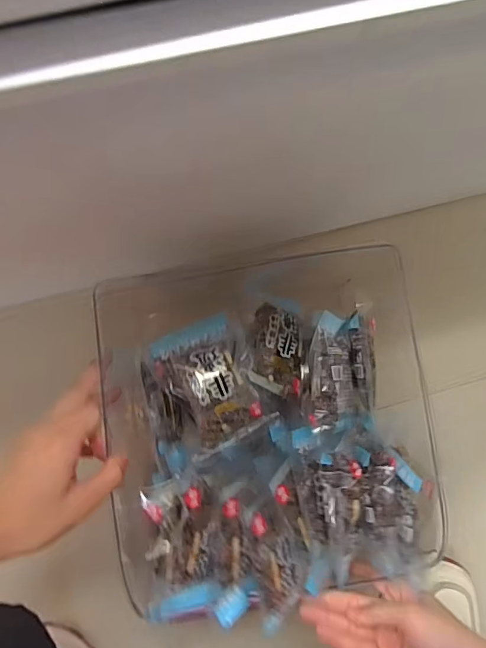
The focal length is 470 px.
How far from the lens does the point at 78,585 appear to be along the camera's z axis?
0.501 m

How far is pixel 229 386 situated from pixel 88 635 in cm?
31.4

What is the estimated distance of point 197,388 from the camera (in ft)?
1.308

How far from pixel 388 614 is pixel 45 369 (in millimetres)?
444

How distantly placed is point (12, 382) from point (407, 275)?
47.9 cm

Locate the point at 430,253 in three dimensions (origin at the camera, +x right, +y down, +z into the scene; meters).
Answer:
(0.219, -0.083, 0.554)

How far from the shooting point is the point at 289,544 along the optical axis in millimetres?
395

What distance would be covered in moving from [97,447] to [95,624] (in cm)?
25.7

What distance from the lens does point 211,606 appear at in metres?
0.372

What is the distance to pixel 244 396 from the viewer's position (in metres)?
0.411

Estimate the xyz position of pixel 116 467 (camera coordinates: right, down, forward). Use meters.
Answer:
(-0.092, 0.104, 0.342)

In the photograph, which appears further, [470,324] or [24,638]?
[470,324]

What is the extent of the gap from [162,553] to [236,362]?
0.167 meters

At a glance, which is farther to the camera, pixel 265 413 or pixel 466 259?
pixel 466 259

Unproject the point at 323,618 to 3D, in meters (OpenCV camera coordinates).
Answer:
(0.066, 0.243, 0.392)

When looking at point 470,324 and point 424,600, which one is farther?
point 470,324

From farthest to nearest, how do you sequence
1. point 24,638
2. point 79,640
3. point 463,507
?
point 463,507 > point 79,640 > point 24,638

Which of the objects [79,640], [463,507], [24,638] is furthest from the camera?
[463,507]

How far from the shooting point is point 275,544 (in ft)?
1.275

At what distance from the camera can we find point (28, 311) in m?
0.548

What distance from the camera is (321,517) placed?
0.384 meters

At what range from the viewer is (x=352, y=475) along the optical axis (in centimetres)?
37.4

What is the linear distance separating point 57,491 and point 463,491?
0.449 meters
